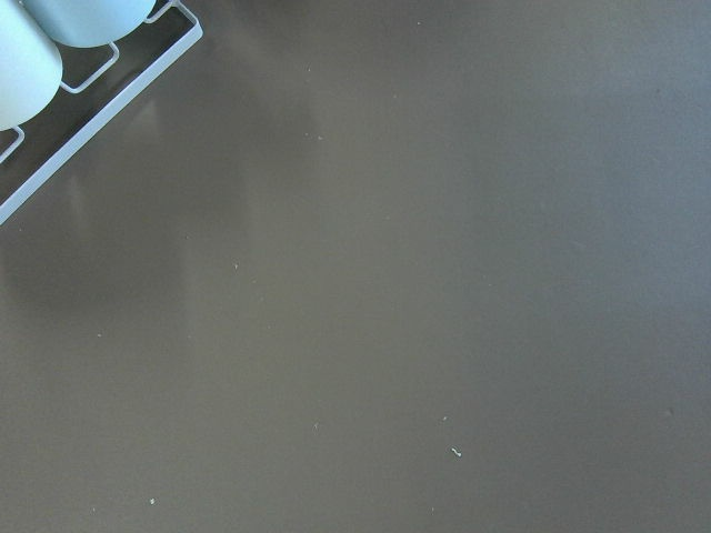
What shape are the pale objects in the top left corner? Rounded, like cylinders
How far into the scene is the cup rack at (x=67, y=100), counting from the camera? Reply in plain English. Maybe 362 millimetres.
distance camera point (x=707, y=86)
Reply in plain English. 399 millimetres from the camera.
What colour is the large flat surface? Dark greyish brown
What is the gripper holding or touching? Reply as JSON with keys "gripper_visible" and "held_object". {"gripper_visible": false, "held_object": null}
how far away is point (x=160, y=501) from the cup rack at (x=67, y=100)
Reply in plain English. I get 282 millimetres.
